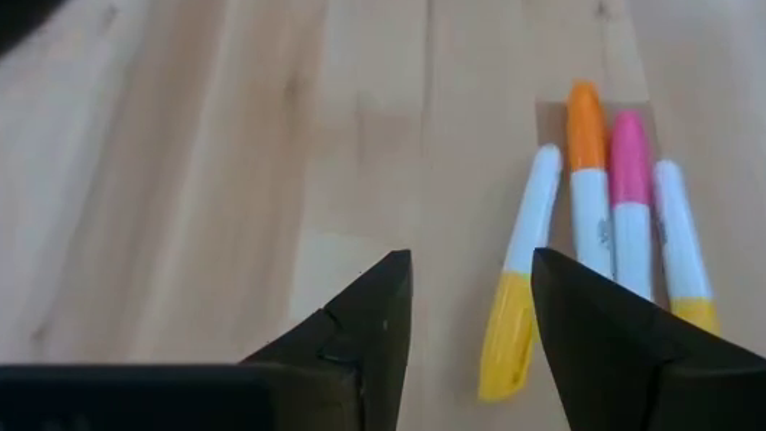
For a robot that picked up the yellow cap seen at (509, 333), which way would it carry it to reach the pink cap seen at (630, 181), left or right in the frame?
right
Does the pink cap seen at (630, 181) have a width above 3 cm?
no
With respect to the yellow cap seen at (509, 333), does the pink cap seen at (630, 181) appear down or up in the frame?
up
